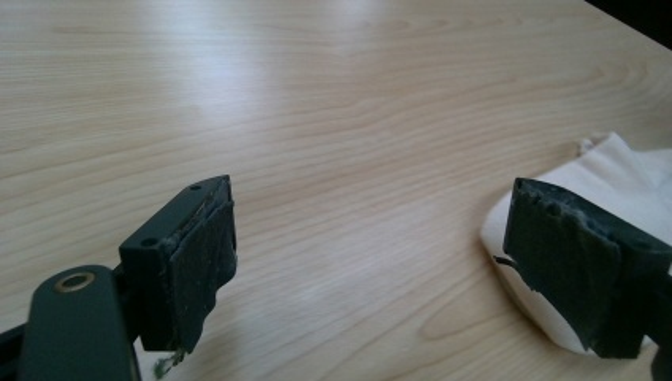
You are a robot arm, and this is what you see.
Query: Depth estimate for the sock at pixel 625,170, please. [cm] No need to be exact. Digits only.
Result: 21
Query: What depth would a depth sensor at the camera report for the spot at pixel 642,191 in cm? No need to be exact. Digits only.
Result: 21
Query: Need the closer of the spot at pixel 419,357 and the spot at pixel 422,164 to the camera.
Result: spot at pixel 419,357
